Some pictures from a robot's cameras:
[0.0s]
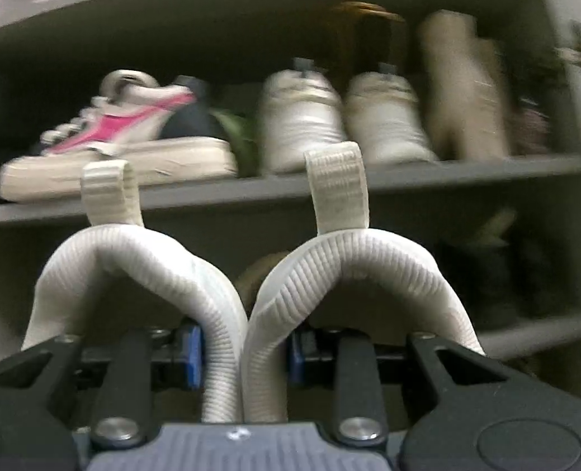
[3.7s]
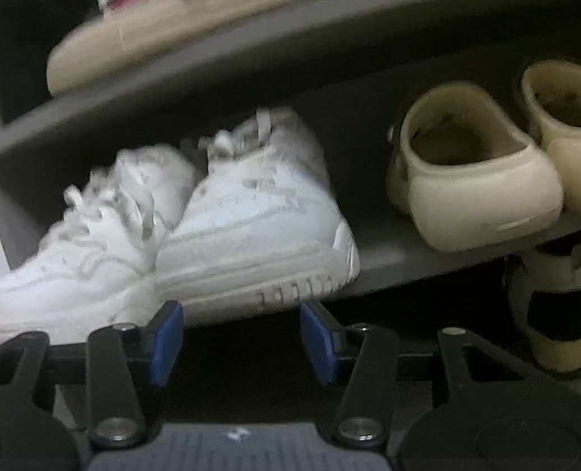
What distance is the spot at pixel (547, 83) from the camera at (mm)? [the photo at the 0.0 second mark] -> 425 mm
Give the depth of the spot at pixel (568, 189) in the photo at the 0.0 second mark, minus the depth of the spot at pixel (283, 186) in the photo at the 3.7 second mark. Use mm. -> 180 mm
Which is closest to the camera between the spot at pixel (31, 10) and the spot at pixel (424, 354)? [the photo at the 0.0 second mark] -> the spot at pixel (424, 354)
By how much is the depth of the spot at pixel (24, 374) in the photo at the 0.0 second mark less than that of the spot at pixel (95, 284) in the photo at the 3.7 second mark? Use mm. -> 156 mm
